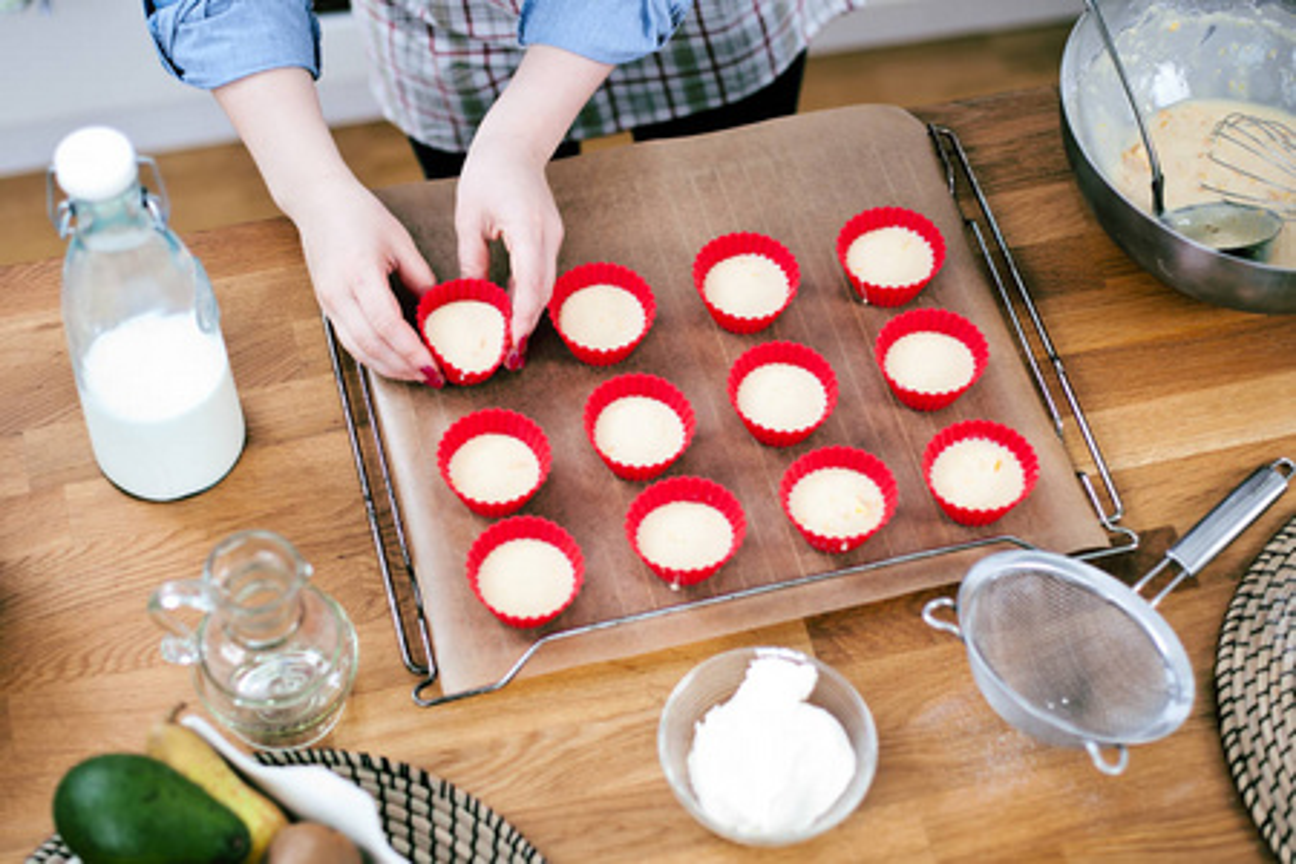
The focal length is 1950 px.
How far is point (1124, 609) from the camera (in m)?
1.144
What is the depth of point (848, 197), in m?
1.358
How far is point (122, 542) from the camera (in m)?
1.189
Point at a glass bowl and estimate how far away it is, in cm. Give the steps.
Pixel: (718, 692)
Edges: (660, 721), (876, 758)
Apparent size = sqrt((876 - 660)**2 + (758 - 721)**2) = 219 px
Real size ~ 12.6 cm
Distance = focal length * real size / apparent size = 1950 * 12.6 / 219 = 112.2 cm
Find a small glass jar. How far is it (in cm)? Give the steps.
Pixel: (260, 640)
Edges: (208, 557), (321, 735)
Apparent size = sqrt((321 - 208)**2 + (735 - 557)**2) = 211 px
Real size ~ 11.8 cm
Distance = focal length * real size / apparent size = 1950 * 11.8 / 211 = 109.1 cm
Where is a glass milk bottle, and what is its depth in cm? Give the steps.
Pixel: (142, 329)
Edges: (87, 128), (182, 496)
Apparent size = sqrt((182 - 87)**2 + (496 - 128)**2) = 380 px
Real size ~ 21.9 cm
Distance = focal length * real size / apparent size = 1950 * 21.9 / 380 = 112.4 cm
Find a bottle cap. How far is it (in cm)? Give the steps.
Pixel: (96, 165)
Edges: (56, 168), (133, 159)
Apparent size = sqrt((133 - 56)**2 + (168 - 159)**2) = 78 px
Real size ~ 3.9 cm
Distance = focal length * real size / apparent size = 1950 * 3.9 / 78 = 97.5 cm
